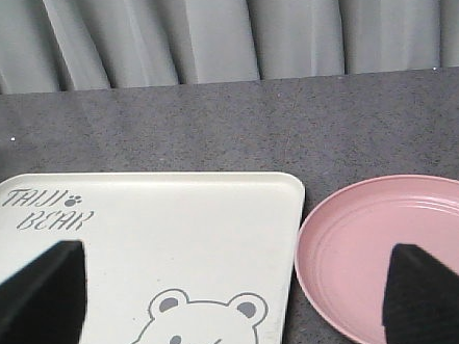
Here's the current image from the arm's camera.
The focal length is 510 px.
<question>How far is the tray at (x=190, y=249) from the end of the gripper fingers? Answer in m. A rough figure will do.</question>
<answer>0.39</answer>
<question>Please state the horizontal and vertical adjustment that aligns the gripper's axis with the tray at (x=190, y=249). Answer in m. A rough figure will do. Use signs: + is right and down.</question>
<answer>[-0.04, 0.20]</answer>
